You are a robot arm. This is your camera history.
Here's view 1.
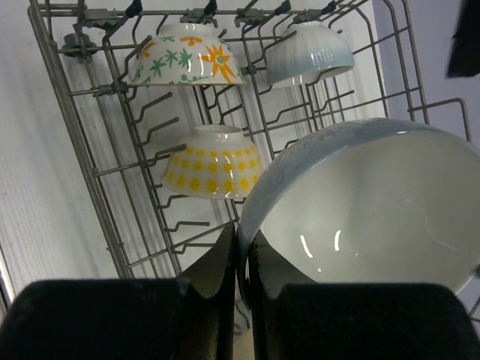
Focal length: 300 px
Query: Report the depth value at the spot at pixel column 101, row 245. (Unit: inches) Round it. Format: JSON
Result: {"answer_in": 14}
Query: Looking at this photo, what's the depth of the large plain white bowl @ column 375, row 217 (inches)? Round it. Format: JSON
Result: {"answer_in": 7}
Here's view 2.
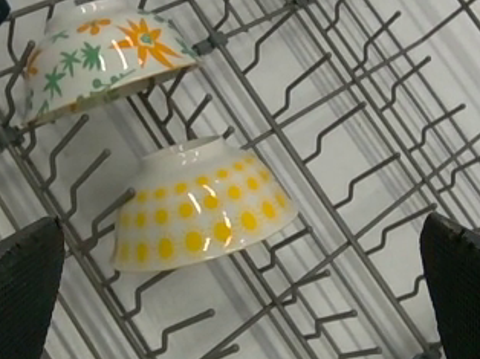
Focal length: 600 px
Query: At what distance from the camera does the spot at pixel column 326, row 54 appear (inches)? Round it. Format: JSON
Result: {"answer_in": 21}
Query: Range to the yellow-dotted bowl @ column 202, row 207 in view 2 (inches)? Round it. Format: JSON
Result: {"answer_in": 13}
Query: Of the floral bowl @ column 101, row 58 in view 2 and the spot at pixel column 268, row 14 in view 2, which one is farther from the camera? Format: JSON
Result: {"answer": "spot at pixel column 268, row 14 in view 2"}
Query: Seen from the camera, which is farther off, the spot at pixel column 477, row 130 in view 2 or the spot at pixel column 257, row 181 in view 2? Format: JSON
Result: {"answer": "spot at pixel column 477, row 130 in view 2"}
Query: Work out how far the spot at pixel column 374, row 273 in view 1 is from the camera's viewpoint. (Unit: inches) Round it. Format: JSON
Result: {"answer_in": 7}
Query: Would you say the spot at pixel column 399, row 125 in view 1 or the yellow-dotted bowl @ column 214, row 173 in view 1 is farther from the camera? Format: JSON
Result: {"answer": "yellow-dotted bowl @ column 214, row 173 in view 1"}
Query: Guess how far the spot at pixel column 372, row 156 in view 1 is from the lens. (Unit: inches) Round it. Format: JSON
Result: {"answer_in": 6}
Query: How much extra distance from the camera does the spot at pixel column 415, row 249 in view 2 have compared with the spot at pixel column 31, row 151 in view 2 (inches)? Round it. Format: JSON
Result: {"answer_in": 4}
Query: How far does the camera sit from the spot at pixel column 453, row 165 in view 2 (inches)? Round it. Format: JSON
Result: {"answer_in": 23}
